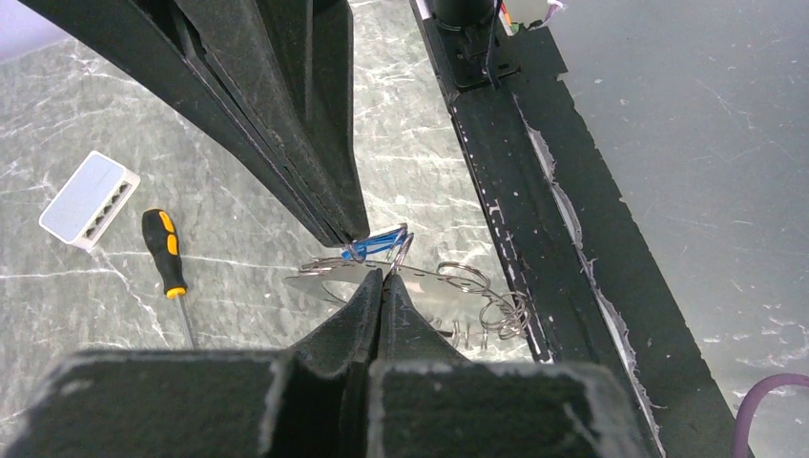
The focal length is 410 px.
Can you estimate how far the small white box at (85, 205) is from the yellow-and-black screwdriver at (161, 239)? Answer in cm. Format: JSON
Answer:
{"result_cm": 12.3}
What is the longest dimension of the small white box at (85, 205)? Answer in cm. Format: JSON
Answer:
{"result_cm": 10.4}
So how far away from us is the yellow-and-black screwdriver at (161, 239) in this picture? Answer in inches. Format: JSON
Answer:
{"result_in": 16.7}
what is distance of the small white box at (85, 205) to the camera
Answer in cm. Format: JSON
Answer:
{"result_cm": 46.2}
